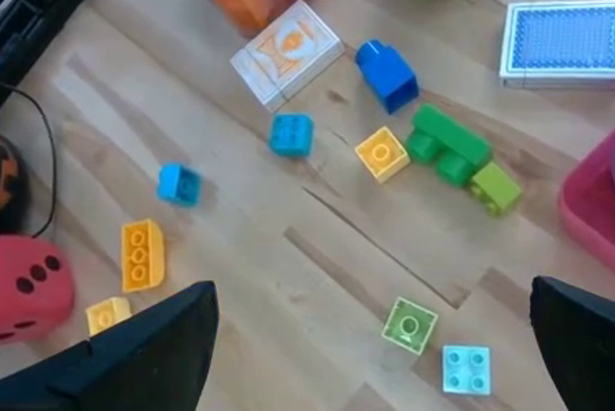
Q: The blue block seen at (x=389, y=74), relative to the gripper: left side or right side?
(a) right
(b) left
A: (a)
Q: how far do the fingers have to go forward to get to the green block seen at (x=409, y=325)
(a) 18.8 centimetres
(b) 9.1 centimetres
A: (a)
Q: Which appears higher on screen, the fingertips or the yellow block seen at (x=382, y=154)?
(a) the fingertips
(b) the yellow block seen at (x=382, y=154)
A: (b)
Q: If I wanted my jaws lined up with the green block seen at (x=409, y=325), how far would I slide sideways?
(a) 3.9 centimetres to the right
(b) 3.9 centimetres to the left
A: (a)
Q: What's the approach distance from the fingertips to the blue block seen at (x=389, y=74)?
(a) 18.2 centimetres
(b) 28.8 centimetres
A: (b)
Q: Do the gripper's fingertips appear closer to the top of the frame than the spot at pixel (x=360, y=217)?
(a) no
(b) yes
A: (a)
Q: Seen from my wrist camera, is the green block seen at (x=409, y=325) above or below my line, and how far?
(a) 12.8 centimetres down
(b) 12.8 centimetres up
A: (a)
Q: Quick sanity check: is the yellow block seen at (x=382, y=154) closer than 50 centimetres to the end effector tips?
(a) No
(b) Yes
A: (b)
